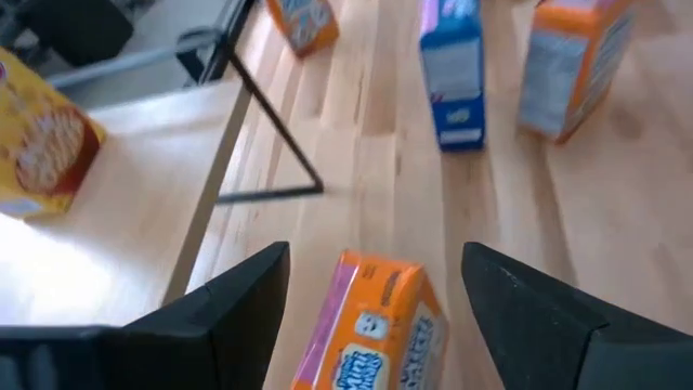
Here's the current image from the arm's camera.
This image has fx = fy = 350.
**In the image, to point at the blue box at pixel 450,41, up or down for the end effector?**
Up from the camera's view.

**What does the arm have to do, in the gripper's frame, to bring its fingertips to the yellow cereal box at pixel 51,139 in cm?**
You'd move 20.1 centimeters to the left, 1.5 centimeters up and 12.4 centimeters forward.

**Compute the lateral displacement of the orange box at pixel 304,16 from the center of the fingertips. Measure in cm.**
Roughly 7.0 centimeters to the left for the orange box at pixel 304,16.

**Which direction, up or down in its own view, must the hand go to point right at the orange box at pixel 304,16?**
Up, in the camera frame.

